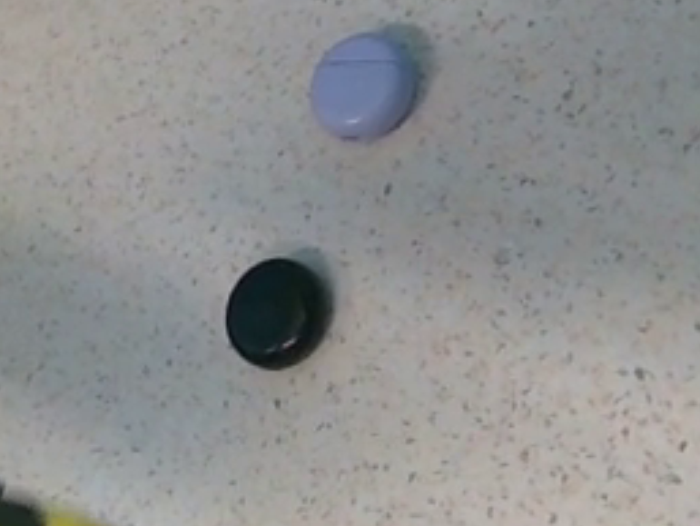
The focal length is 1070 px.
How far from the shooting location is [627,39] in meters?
0.434

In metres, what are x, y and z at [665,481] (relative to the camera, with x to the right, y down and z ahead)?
(0.108, 0.075, 0.380)

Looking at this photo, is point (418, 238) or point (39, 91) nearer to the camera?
point (418, 238)

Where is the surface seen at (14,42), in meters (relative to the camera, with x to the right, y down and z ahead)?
(-0.206, -0.136, 0.638)

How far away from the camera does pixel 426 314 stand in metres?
0.445

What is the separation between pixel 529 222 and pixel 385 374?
0.280 ft

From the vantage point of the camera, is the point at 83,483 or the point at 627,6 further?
the point at 83,483

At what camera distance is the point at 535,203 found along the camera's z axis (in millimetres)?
435

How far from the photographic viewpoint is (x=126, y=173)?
55.6 centimetres

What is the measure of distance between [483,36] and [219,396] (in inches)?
7.81

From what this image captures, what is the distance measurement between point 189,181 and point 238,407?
0.123 metres

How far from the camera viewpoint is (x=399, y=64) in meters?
0.466

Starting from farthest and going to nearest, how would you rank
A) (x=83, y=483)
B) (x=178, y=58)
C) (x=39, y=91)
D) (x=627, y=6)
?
(x=39, y=91) → (x=178, y=58) → (x=83, y=483) → (x=627, y=6)

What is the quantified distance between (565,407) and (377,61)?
170 mm

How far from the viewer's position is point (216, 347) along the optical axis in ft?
1.622

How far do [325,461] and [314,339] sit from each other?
0.170 feet

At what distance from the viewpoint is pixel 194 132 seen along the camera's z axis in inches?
21.28

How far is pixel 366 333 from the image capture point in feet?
1.497

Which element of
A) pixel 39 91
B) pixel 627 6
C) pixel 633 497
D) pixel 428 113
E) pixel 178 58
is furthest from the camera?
pixel 39 91

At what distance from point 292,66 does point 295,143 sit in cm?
4.2

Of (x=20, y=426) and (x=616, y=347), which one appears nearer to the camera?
(x=616, y=347)

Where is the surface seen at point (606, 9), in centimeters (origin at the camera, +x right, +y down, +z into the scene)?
(10.3, -10.3, 44.3)

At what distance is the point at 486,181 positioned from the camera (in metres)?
0.448
